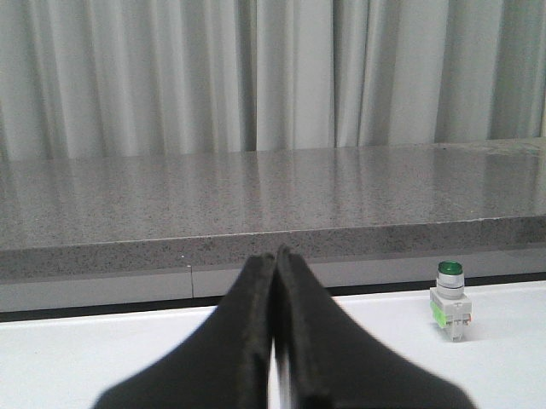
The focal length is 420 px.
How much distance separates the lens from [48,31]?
39.51 inches

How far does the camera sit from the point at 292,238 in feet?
1.699

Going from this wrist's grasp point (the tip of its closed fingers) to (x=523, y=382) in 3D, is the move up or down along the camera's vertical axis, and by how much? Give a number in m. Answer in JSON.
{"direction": "down", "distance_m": 0.147}

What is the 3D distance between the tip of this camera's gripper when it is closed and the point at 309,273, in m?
0.025

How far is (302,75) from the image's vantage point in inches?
42.33

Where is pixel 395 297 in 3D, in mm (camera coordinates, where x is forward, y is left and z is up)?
(541, -156, -142)

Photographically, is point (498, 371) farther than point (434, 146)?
No

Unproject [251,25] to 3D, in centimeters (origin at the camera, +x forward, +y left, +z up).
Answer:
(105.4, 5.6, 40.5)

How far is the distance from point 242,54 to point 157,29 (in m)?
0.216

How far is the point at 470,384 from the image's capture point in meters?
0.389

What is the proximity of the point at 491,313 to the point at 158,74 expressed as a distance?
0.905m

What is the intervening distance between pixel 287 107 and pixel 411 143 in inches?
14.36

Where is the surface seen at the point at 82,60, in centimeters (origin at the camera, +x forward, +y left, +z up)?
(104.3, 47.0, 31.1)

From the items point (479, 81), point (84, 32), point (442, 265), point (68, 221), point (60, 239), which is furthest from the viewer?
point (479, 81)

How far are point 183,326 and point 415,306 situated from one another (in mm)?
281

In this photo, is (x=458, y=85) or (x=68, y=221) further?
(x=458, y=85)

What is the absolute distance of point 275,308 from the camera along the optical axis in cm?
10.5

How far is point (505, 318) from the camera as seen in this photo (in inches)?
19.31

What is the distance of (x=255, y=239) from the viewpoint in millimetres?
513

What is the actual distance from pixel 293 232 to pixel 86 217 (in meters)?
0.294

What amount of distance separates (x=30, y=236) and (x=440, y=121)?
3.428 feet

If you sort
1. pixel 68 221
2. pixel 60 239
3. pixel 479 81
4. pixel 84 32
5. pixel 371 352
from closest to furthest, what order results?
pixel 371 352 → pixel 60 239 → pixel 68 221 → pixel 84 32 → pixel 479 81

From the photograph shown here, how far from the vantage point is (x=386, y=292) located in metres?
0.556

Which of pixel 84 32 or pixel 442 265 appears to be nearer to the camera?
pixel 442 265

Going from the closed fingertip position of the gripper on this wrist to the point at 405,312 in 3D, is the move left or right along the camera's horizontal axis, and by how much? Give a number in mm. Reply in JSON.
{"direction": "right", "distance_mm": 159}

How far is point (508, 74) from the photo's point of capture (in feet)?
3.872

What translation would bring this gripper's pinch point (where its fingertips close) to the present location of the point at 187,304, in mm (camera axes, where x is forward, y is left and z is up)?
(412, 108, -114)
